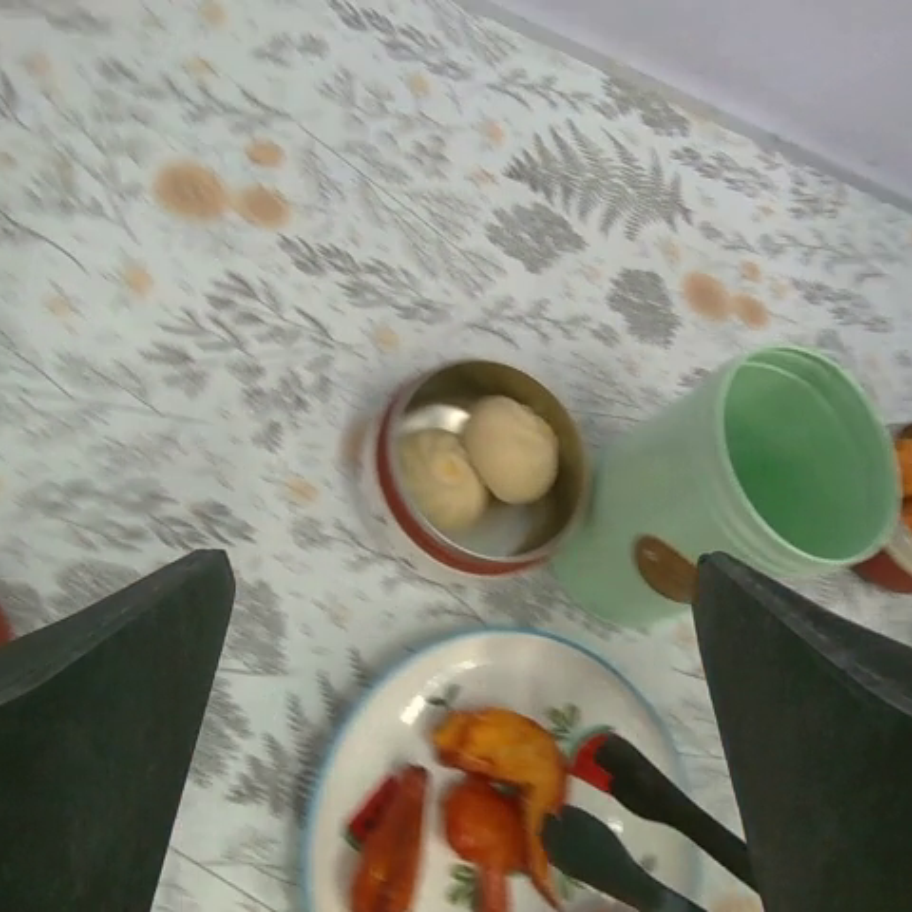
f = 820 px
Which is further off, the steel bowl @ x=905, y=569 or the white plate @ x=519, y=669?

the steel bowl

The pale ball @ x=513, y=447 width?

approximately 2.3 in

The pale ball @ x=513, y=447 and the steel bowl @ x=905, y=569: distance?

approximately 11.3 in

